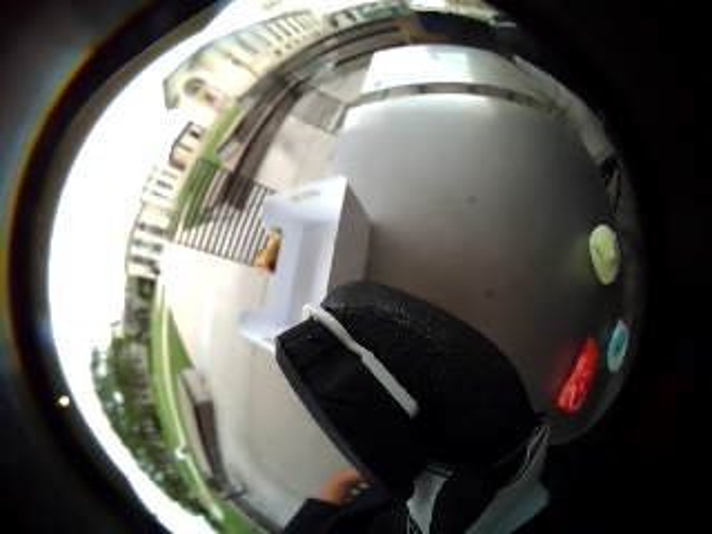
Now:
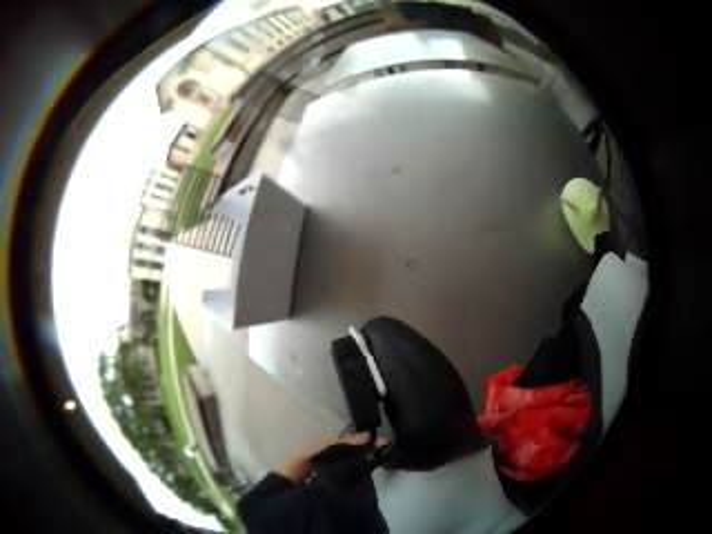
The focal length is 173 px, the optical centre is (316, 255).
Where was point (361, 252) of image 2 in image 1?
[437, 270]
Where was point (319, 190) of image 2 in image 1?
[382, 201]
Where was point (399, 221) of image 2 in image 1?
[471, 242]
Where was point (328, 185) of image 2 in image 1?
[392, 198]
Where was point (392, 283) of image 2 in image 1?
[468, 300]
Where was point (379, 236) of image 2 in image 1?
[454, 256]
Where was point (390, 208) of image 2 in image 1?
[462, 229]
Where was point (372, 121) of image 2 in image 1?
[432, 139]
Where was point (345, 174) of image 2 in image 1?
[412, 189]
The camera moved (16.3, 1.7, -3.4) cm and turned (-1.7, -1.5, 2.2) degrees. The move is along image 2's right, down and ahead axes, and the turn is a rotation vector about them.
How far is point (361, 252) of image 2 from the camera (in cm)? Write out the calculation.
Match in image 1: (437, 270)
Lens distortion: too large to triangulate
Depth ≈ 32.6 cm
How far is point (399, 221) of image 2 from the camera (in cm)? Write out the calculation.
Match in image 1: (471, 242)
Lens distortion: too large to triangulate
Depth ≈ 29.2 cm
